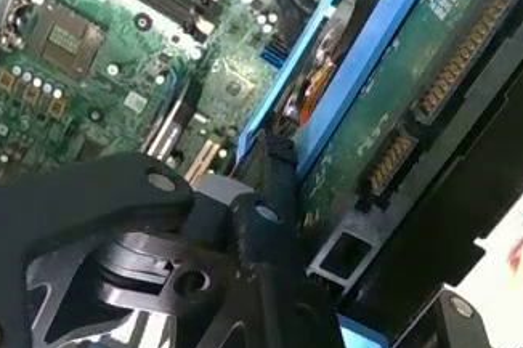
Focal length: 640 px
Input: Measure the width of the processor chip at [68, 39] from the image. Roughly is fine.
Output: Side to side, the width of the processor chip at [68, 39] is about 4 cm.
